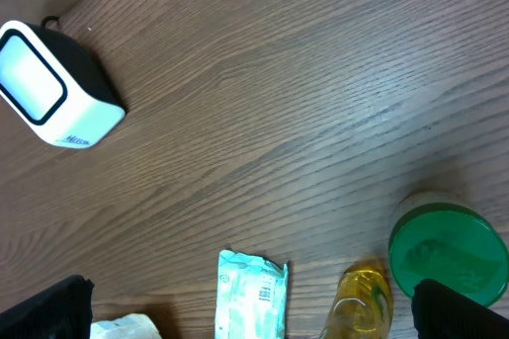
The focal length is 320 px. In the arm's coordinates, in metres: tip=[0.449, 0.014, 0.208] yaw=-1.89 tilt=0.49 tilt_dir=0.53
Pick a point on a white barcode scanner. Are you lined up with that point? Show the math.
White barcode scanner: pixel (42, 70)
Spot straight below the gripper: (348, 191)
Offset right in the picture ≈ -0.301 m
Offset up in the picture ≈ 0.114 m
Picture right, in the arm's axes = (cos(yaw), sin(yaw)) = (cos(-1.89), sin(-1.89)) = (-0.314, -0.949)
Picture up, in the arm's axes = (-sin(yaw), cos(yaw)) = (0.949, -0.314)
Move = offset right × picture right + offset up × picture up = -0.301 × (-0.314, -0.949) + 0.114 × (0.949, -0.314) = (0.203, 0.250) m
Target = tip + move = (0.449, 0.014) + (0.203, 0.250) = (0.652, 0.264) m
Distance to move = √(0.203² + 0.250²) = 0.322 m
Lined up (within 0.02 m)? 0.322 ≥ 0.02, so no
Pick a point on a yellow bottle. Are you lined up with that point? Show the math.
Yellow bottle: pixel (356, 330)
Spot straight below the gripper: (348, 191)
Offset right in the picture ≈ 0.019 m
Offset up in the picture ≈ -0.080 m
Picture right, in the arm's axes = (cos(yaw), sin(yaw)) = (cos(-1.89), sin(-1.89)) = (-0.314, -0.949)
Picture up, in the arm's axes = (-sin(yaw), cos(yaw)) = (0.949, -0.314)
Move = offset right × picture right + offset up × picture up = 0.019 × (-0.314, -0.949) + (-0.080) × (0.949, -0.314) = (-0.082, 0.007) m
Target = tip + move = (0.449, 0.014) + (-0.082, 0.007) = (0.367, 0.021) m
Distance to move = √((-0.082)² + 0.007²) = 0.082 m
Lined up (within 0.02 m)? 0.082 ≥ 0.02, so no
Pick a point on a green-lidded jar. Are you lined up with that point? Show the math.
Green-lidded jar: pixel (446, 245)
Spot straight below the gripper: (348, 191)
Offset right in the picture ≈ 0.068 m
Offset up in the picture ≈ -0.017 m
Picture right, in the arm's axes = (cos(yaw), sin(yaw)) = (cos(-1.89), sin(-1.89)) = (-0.314, -0.949)
Picture up, in the arm's axes = (-sin(yaw), cos(yaw)) = (0.949, -0.314)
Move = offset right × picture right + offset up × picture up = 0.068 × (-0.314, -0.949) + (-0.017) × (0.949, -0.314) = (-0.037, -0.059) m
Target = tip + move = (0.449, 0.014) + (-0.037, -0.059) = (0.412, -0.045) m
Distance to move = √((-0.037)² + (-0.059)²) = 0.070 m
Lined up (within 0.02 m)? 0.070 ≥ 0.02, so no
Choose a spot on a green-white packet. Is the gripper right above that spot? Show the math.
Green-white packet: pixel (253, 281)
Spot straight below the gripper: (348, 191)
Offset right in the picture ≈ -0.085 m
Offset up in the picture ≈ -0.092 m
Picture right, in the arm's axes = (cos(yaw), sin(yaw)) = (cos(-1.89), sin(-1.89)) = (-0.314, -0.949)
Picture up, in the arm's axes = (-sin(yaw), cos(yaw)) = (0.949, -0.314)
Move = offset right × picture right + offset up × picture up = -0.085 × (-0.314, -0.949) + (-0.092) × (0.949, -0.314) = (-0.061, 0.110) m
Target = tip + move = (0.449, 0.014) + (-0.061, 0.110) = (0.388, 0.124) m
Distance to move = √((-0.061)² + 0.110²) = 0.126 m
Lined up (within 0.02 m)? 0.126 ≥ 0.02, so no
